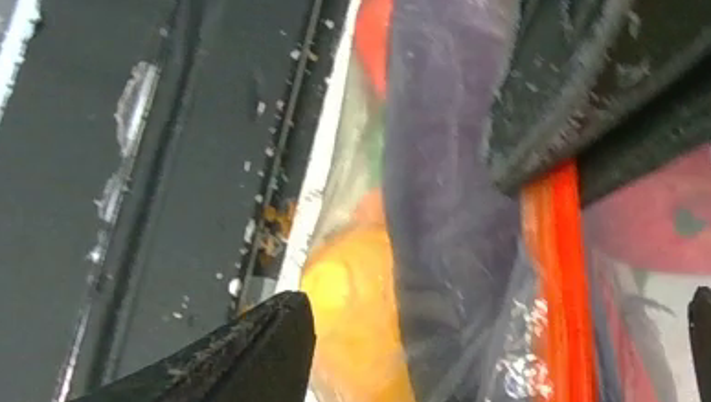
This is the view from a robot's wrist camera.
Q: Find the depth of the point at (228, 100).
[1] 0.389 meters
[2] 0.184 meters
A: 1
Q: What distance is the point at (114, 298) from the camera at?
[1] 0.239 meters
[2] 0.371 meters
[3] 0.154 meters
A: 2
Q: In terms of depth, which comes first from the camera: the point at (230, 206) or the point at (594, 158)?
[1] the point at (594, 158)
[2] the point at (230, 206)
A: 1
Q: Distance of the point at (45, 0) relative to the point at (423, 353)?
[1] 0.581 meters
[2] 0.168 meters
[3] 0.312 meters
[4] 1.083 meters
A: 3
